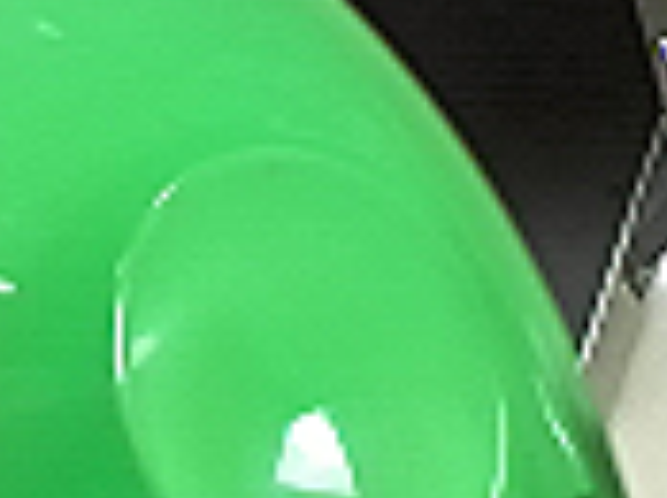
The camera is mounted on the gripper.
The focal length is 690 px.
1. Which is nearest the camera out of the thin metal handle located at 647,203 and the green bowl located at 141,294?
the green bowl
